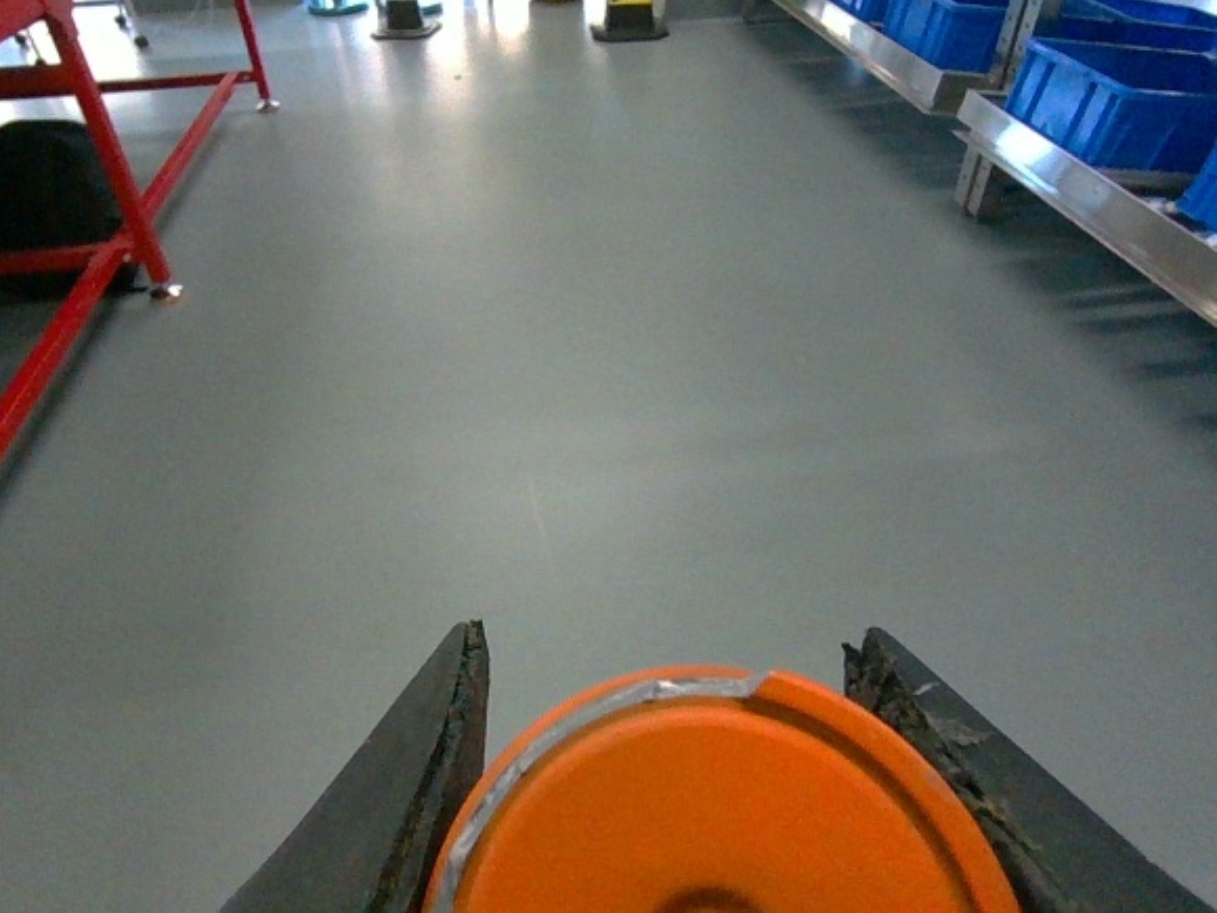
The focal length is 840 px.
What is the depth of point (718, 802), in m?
0.07
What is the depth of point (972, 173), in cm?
229.9
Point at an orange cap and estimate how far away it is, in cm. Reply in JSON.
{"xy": [678, 788], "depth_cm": 6.7}
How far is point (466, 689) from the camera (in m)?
0.08
